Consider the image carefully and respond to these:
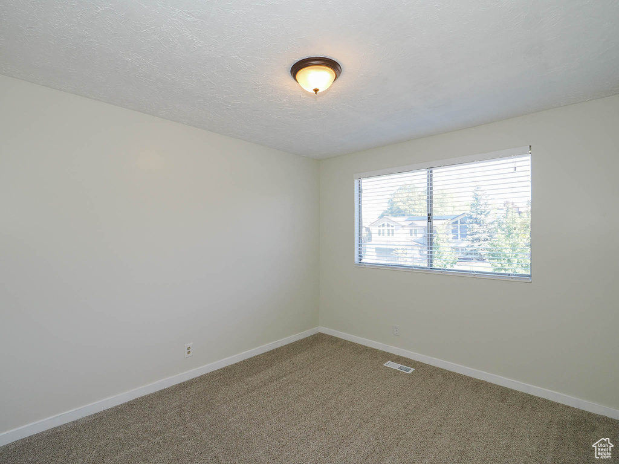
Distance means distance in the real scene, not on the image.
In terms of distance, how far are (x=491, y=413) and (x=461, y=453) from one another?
2.13 feet

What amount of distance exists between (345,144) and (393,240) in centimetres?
133

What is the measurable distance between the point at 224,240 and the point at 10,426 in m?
2.18

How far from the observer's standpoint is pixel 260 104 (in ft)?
8.87

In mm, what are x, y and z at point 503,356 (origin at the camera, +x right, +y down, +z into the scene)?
(1879, 1207, 3111)

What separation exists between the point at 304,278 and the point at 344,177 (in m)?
1.52

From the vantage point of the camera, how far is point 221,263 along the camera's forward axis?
3584mm

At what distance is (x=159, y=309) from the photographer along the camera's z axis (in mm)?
3076

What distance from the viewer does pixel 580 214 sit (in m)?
2.71

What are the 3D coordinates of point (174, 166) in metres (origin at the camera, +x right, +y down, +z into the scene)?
(-1.33, -0.65, 3.17)

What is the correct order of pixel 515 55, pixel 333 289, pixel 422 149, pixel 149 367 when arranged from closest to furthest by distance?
pixel 515 55 < pixel 149 367 < pixel 422 149 < pixel 333 289

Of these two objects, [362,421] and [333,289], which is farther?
[333,289]

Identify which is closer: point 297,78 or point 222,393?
point 297,78

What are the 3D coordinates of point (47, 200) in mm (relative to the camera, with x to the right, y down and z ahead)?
(-1984, -240, 2438)

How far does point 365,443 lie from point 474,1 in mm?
2731

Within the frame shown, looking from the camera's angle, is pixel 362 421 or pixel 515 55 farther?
pixel 362 421

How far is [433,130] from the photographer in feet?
11.1

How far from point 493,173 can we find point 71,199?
3.79 meters

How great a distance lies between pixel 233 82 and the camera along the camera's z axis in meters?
2.31

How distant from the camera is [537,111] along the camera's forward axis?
2885 millimetres

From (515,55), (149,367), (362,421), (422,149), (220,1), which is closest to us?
(220,1)

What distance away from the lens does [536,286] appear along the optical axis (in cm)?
292

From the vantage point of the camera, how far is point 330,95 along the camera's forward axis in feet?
8.26
